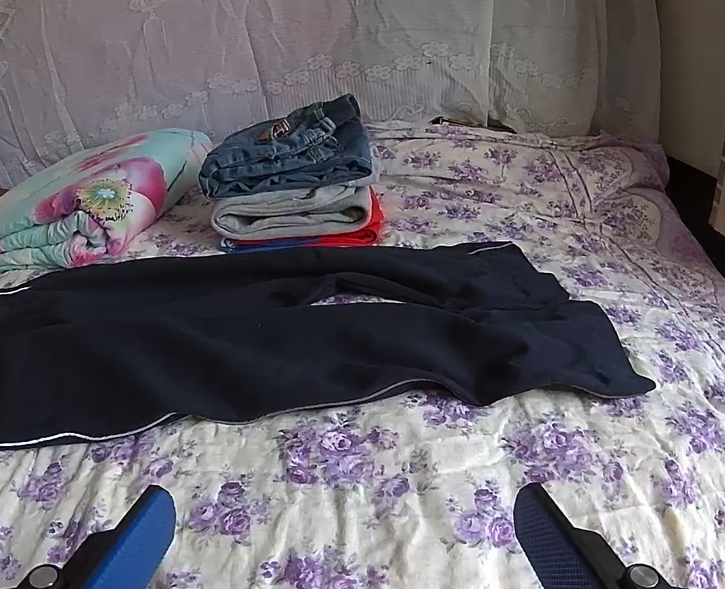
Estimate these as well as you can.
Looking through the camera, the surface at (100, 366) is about twenty-nine centimetres away.
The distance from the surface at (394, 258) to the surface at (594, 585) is forty centimetres.
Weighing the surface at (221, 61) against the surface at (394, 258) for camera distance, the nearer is the surface at (394, 258).
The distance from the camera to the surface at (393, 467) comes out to twenty-five centimetres.
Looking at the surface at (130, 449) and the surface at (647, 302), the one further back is the surface at (647, 302).
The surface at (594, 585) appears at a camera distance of six centimetres.
